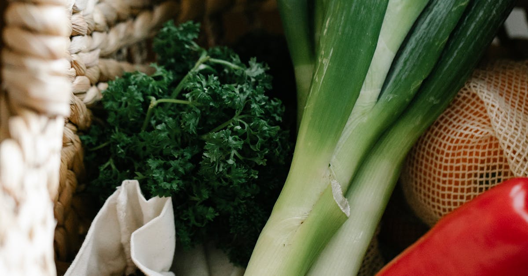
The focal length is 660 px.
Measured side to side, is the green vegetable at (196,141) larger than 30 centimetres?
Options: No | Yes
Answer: No
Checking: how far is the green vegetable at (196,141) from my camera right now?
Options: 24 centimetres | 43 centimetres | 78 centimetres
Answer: 43 centimetres
